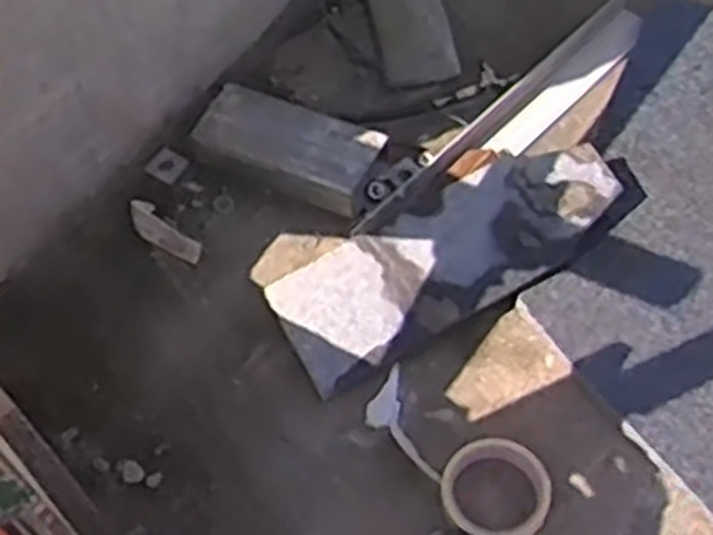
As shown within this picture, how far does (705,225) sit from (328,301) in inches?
16.12

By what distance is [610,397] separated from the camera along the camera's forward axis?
91.7 centimetres

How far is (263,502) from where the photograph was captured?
0.887 m

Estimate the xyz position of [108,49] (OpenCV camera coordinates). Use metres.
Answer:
(-0.251, -0.221, 0.972)

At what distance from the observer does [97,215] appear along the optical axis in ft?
3.520

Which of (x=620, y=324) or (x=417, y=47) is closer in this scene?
(x=620, y=324)

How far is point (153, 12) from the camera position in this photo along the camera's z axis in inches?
39.80

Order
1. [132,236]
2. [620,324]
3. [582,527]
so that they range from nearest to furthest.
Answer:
1. [582,527]
2. [620,324]
3. [132,236]

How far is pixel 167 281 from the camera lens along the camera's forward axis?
102.8cm

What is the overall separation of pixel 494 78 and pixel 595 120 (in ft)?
0.436

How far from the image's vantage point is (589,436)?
0.906 metres

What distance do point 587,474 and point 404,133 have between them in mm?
452

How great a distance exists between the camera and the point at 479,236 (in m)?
0.974

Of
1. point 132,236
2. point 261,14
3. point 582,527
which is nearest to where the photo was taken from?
point 582,527

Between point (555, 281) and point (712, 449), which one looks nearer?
point (712, 449)

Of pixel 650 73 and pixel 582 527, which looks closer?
pixel 582 527

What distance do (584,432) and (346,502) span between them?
23.4 centimetres

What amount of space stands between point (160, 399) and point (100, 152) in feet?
0.957

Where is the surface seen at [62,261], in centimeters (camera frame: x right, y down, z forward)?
(-32.7, -0.6, 106.6)

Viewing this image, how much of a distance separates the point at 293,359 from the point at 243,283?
4.23 inches

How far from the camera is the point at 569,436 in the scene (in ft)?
2.980

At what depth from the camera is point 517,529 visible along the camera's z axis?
84.2 centimetres

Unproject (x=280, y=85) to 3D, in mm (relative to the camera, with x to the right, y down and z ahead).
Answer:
(-95, -226, 1192)
